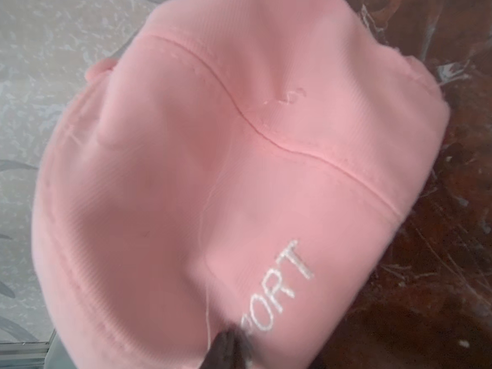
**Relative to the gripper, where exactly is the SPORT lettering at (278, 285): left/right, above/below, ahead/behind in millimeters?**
5 millimeters to the right, 22 millimeters up, 3 millimeters forward

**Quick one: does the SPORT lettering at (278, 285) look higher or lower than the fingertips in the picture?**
higher

